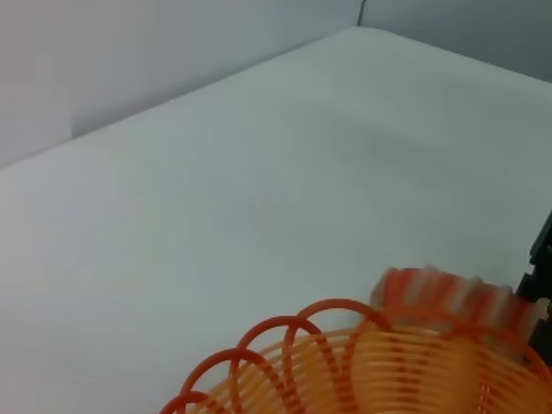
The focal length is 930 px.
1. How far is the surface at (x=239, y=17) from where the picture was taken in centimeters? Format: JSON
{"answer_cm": 65.2}
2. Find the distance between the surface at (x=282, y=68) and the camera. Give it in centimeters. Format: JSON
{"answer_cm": 71.0}
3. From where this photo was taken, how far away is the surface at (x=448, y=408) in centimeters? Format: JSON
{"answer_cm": 34.3}
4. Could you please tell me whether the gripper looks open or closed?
Hard to tell; mostly out of view
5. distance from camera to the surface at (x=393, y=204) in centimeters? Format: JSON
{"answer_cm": 53.6}
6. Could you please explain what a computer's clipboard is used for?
It temporarily holds copied or cut content so that it can be pasted elsewhere.
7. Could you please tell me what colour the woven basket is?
Orange
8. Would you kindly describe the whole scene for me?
A plain, pale surface fills most of the view, with grey areas behind it at the top. At the bottom is part of an orange woven basket with a looped rim, and a blurry red-and-white striped item is next to its rim. A dark object, possibly part of the gripper, shows at the right edge.
